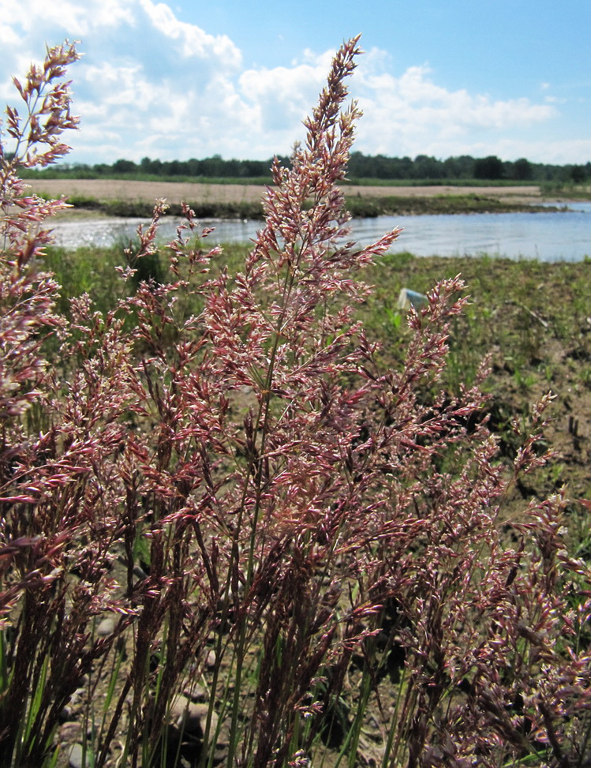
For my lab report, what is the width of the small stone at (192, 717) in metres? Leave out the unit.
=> 0.050
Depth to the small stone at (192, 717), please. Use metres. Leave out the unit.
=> 0.904
